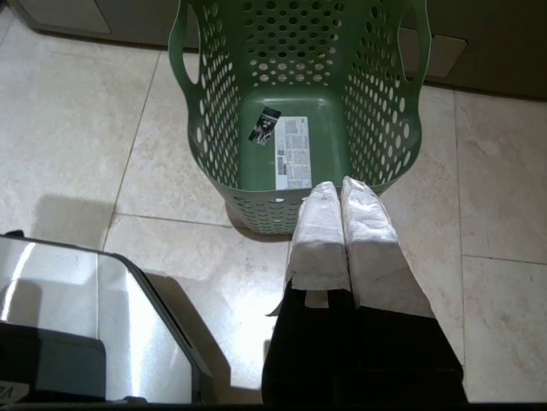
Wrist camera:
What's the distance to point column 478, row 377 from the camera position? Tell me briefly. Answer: 0.614 m or so.
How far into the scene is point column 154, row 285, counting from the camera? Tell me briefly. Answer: 0.679 m, roughly.
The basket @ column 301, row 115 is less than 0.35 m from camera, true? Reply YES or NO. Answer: NO.
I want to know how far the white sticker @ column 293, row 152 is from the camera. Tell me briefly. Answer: Close to 0.763 m.
